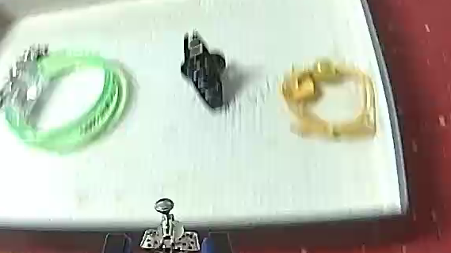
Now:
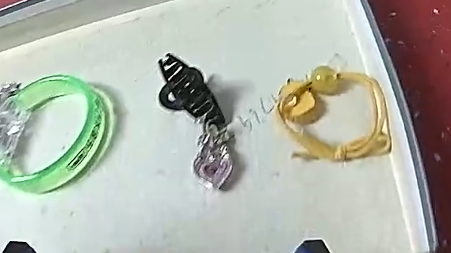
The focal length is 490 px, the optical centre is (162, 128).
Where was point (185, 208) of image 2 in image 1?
[192, 165]
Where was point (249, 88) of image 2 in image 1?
[259, 70]
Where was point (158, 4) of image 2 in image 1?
out of view
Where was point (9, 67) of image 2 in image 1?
[39, 31]
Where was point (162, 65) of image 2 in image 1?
[187, 41]
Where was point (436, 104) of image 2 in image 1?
[417, 104]
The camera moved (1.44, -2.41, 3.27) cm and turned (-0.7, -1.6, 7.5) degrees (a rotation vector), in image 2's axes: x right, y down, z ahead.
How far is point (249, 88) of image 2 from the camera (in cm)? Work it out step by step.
Match in image 1: (259, 70)
Lens distortion: small
Corrected for the turn = (259, 70) rotated by (0.7, 1.6, -7.5) degrees = (265, 50)
Disparity in y = 50 - 88 = -38 px
Pixels from centre = 50 - 128 = -78 px
Depth = (focal length * move down - pixels from centre * move ahead) / disparity = (490 * (-2.41) - (-78) * 3.27) / (-38) = (-1180.9 - (-255.06)) / (-38) = -925.84 / (-38) = 24.4 cm
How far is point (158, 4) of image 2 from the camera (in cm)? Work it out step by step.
Match in image 1: out of view, so can't triangulate
Depth by eye ~ 31.8 cm
